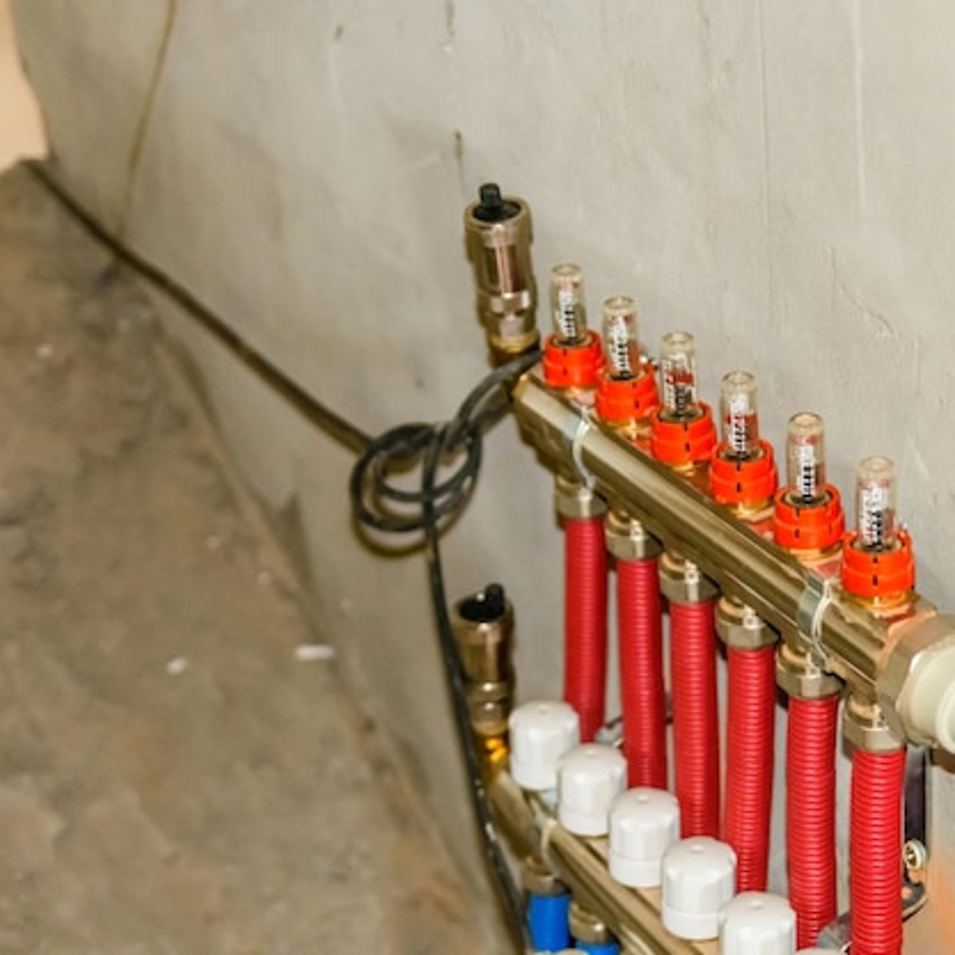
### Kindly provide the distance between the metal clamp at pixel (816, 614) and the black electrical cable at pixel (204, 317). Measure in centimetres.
78.6cm.

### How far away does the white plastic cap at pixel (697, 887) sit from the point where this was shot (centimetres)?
124.0cm.

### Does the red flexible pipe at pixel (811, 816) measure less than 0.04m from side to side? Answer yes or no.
Yes.

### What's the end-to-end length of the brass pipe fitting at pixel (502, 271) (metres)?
0.088m.

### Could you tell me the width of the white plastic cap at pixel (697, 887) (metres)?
0.033m.

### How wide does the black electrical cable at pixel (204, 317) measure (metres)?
0.008m.

